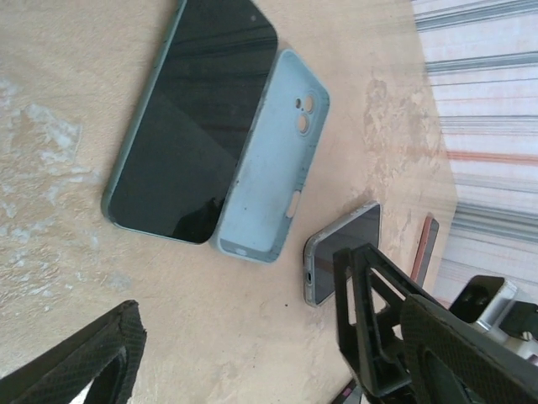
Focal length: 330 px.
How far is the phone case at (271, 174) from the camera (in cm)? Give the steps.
True size: about 15.2 cm
Opposite edges: (241, 258), (309, 70)
Apparent size = sqrt((309 - 241)^2 + (258 - 70)^2) = 200 px
Distance = focal length * true size / apparent size = 330 * 15.2 / 200 = 25.1 cm
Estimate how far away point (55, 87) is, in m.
0.135
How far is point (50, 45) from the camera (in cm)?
13.1
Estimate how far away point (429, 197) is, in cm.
63.3
